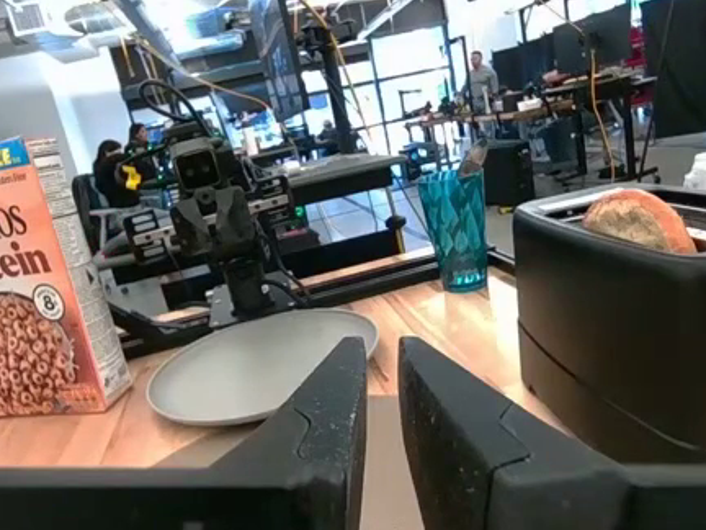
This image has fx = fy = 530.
> The spot at pixel (584,378) nearer to the lens than the spot at pixel (478,498)? (yes/no)
No
> The spot at pixel (656,46) nearer to the lens than the spot at pixel (597,373)? (yes/no)
No
> The spot at pixel (203,195) nearer to the lens than the spot at pixel (553,242)? (yes/no)
No
> Compute the depth of the spot at pixel (80,321) in camera coordinates. I need it in cm.
56.3 cm
